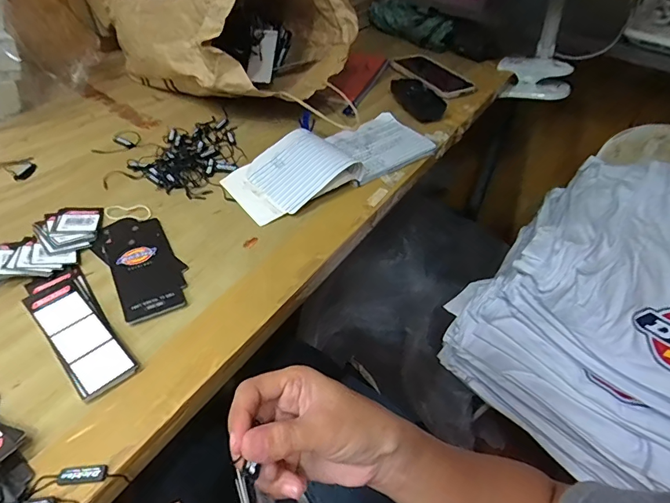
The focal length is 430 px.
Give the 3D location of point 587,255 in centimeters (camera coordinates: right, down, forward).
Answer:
(38.4, 0.6, 65.7)

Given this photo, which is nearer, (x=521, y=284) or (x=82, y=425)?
(x=82, y=425)

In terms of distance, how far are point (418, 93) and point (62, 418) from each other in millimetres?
633

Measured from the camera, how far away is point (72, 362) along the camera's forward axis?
327 mm

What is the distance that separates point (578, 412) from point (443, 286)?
0.43 meters

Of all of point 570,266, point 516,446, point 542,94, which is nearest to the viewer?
point 570,266

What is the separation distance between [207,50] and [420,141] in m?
0.30

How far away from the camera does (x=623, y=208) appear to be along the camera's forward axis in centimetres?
75.2

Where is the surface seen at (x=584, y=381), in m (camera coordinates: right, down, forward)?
(0.411, 0.214, 0.709)

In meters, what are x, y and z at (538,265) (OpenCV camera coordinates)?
(0.315, 0.022, 0.668)

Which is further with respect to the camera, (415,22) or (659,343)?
(415,22)

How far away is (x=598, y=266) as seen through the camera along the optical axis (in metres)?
0.66

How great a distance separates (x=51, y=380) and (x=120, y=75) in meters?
0.54

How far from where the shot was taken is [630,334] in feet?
2.19

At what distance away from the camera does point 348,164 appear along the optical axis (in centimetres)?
50.1

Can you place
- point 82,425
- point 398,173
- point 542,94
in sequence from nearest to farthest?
point 82,425 → point 398,173 → point 542,94

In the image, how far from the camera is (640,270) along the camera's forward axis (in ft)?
2.24

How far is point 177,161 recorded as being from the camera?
530mm

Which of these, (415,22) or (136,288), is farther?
(415,22)

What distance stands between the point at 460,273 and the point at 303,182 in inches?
28.97

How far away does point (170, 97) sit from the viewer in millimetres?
662

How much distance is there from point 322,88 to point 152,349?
1.400 feet

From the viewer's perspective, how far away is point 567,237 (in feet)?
2.27
